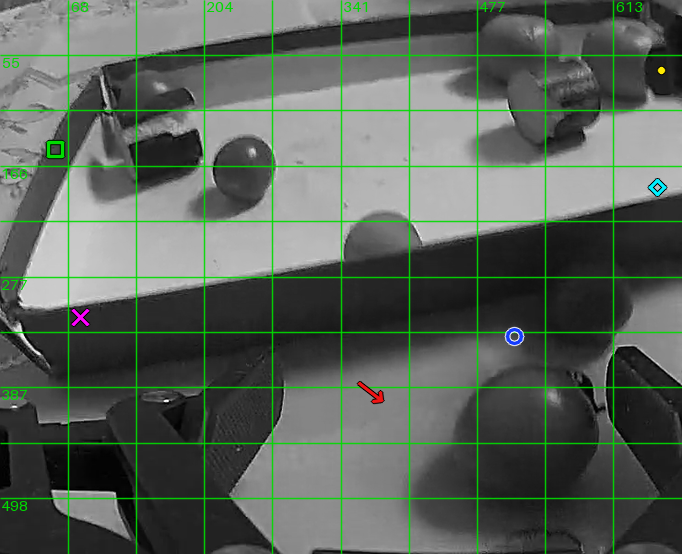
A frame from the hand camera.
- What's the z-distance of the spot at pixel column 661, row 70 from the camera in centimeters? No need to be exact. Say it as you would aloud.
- Fifteen centimetres.
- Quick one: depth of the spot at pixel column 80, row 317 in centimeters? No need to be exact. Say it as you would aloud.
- Nineteen centimetres.
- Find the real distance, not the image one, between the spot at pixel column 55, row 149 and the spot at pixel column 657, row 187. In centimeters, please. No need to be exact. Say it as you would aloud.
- Twenty-five centimetres.
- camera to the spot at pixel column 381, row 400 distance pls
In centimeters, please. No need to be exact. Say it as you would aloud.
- Twenty centimetres.
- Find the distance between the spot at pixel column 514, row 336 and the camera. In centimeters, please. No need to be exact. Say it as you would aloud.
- Twenty-one centimetres.
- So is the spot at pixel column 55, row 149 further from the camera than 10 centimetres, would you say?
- Yes.
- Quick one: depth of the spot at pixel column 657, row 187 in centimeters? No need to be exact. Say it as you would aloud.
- Twenty-six centimetres.
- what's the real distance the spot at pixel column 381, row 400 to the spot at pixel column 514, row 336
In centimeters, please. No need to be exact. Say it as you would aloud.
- Five centimetres.
